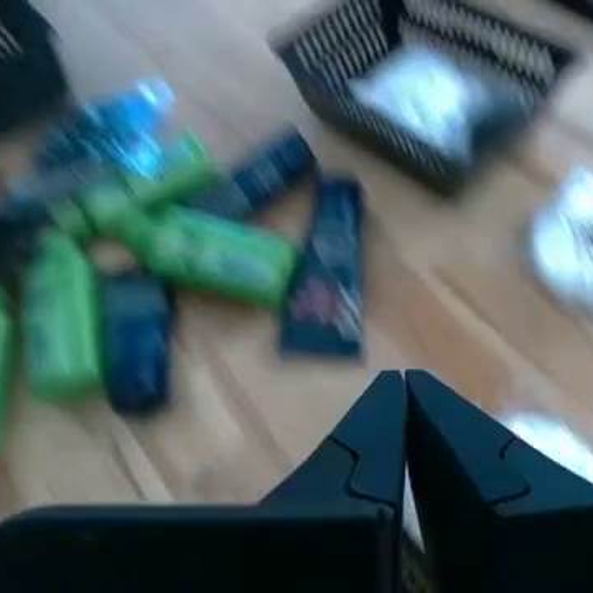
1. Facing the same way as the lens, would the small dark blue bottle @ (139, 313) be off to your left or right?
Left.
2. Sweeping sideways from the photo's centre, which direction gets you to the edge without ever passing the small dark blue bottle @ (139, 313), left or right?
Right.
